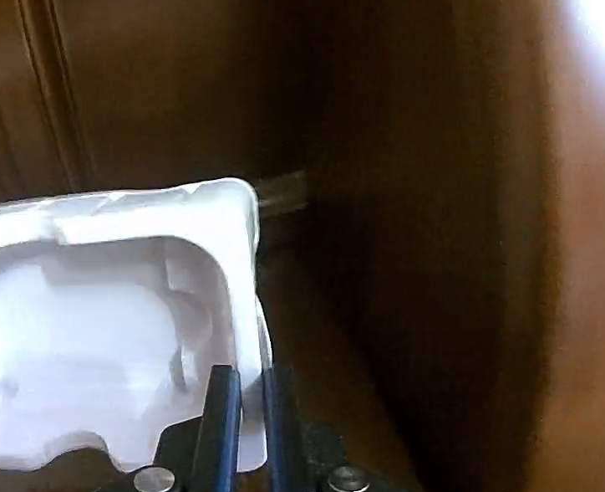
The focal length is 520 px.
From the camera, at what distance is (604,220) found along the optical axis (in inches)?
4.13

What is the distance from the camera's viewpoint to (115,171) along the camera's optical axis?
0.716 feet

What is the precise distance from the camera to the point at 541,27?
0.301 feet

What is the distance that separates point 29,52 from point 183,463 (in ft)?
0.547

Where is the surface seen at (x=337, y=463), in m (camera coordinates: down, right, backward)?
(0.040, 0.007, -0.088)

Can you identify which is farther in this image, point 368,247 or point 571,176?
point 368,247

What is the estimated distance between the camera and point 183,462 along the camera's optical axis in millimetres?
85

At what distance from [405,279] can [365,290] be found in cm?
4.1

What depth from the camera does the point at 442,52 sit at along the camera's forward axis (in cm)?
12.3

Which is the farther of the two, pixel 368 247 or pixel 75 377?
pixel 368 247

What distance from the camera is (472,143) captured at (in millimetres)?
121

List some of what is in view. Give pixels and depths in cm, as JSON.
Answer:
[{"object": "white moulded packaging tray", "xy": [80, 347], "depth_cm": 14.4}]

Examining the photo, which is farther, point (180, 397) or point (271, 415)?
point (180, 397)

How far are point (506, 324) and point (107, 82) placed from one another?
17.4 centimetres

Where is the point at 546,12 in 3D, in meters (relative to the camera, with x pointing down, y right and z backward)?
(-0.048, 0.052, -0.091)

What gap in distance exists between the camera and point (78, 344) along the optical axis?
0.144 meters

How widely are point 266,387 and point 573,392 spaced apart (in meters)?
0.078

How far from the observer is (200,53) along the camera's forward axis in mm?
203
